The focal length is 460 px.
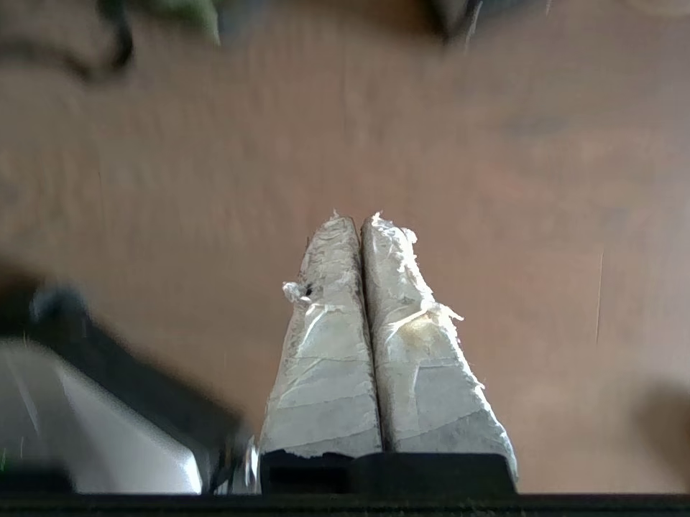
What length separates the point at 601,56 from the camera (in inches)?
21.77

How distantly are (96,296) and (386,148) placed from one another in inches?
15.87

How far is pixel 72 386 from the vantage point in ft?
1.122

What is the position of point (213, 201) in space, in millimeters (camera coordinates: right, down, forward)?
(-162, -69, 558)

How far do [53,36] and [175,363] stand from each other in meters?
0.421

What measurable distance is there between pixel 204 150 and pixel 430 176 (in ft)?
0.893

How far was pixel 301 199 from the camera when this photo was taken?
56.0cm

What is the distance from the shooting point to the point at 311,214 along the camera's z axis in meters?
0.563

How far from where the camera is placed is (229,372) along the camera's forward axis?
1.914 ft

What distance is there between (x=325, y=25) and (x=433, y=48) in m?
0.127

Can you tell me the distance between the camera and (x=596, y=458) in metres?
0.621

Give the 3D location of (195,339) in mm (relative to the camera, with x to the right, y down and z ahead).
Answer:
(-190, 103, 577)

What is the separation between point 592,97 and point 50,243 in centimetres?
67.7

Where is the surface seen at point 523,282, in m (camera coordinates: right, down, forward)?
(0.217, 0.030, 0.581)

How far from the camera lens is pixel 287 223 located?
0.563 m

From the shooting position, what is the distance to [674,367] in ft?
1.995

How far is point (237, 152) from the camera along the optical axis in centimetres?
55.2

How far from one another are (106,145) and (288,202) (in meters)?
0.231
